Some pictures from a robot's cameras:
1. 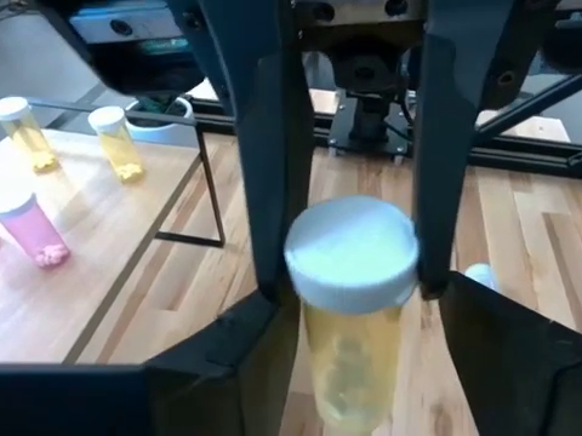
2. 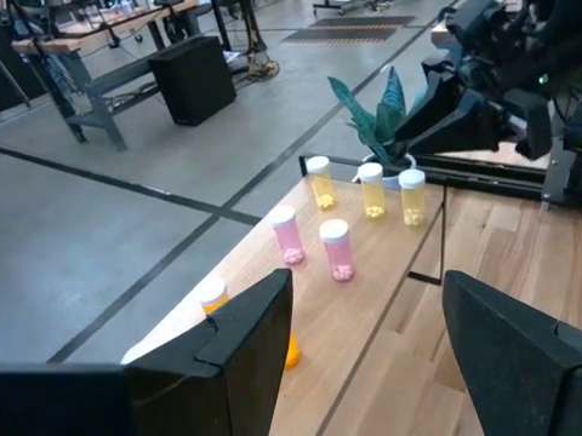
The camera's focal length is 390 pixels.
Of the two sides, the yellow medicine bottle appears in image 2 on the right.
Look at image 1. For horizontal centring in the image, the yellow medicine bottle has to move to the right.
